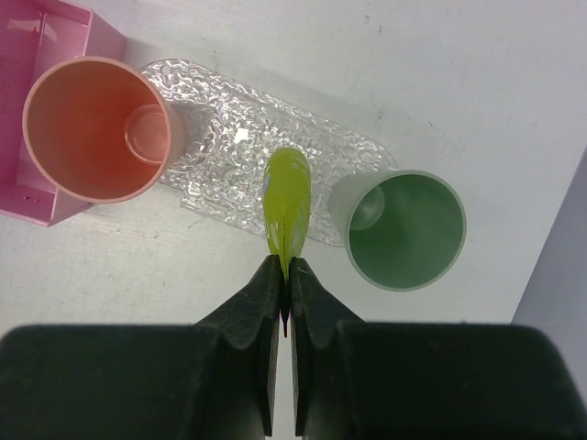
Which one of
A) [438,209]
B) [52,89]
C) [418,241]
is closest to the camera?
[52,89]

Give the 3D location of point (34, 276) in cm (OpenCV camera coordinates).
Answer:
(-26.2, 5.9, 36.3)

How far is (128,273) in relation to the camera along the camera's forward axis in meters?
0.371

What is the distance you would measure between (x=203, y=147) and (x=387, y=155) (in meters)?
0.184

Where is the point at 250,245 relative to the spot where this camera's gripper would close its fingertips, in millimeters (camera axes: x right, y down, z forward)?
(-39, 9, 227)

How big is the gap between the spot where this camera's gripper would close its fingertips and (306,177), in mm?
54

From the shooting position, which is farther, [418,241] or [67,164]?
[418,241]

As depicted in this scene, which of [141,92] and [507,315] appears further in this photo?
[507,315]

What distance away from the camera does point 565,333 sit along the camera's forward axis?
1.288 feet

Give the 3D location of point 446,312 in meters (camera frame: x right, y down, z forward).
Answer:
(0.179, 0.108, 0.415)

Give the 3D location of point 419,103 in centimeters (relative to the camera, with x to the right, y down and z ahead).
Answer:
(12.8, -11.6, 36.0)

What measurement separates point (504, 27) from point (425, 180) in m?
0.223

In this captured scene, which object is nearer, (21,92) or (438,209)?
(438,209)

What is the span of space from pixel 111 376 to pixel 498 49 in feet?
1.421

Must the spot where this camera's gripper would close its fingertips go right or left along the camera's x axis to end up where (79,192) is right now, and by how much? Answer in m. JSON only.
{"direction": "left", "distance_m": 0.131}

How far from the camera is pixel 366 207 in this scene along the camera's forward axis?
1.231 ft

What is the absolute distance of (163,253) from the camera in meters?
0.370

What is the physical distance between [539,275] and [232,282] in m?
0.356

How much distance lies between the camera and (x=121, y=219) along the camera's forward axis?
35.9 cm

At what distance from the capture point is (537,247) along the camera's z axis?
1.335ft

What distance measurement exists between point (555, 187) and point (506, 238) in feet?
0.250

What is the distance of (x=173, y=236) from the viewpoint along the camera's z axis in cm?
36.7

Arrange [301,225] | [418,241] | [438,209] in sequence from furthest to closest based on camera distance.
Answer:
[418,241], [438,209], [301,225]

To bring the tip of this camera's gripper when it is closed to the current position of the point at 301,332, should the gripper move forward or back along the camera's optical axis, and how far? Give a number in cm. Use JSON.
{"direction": "back", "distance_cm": 7.4}

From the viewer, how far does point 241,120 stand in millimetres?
346

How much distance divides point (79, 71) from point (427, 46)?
11.94 inches

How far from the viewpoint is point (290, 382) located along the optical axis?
41.7 cm
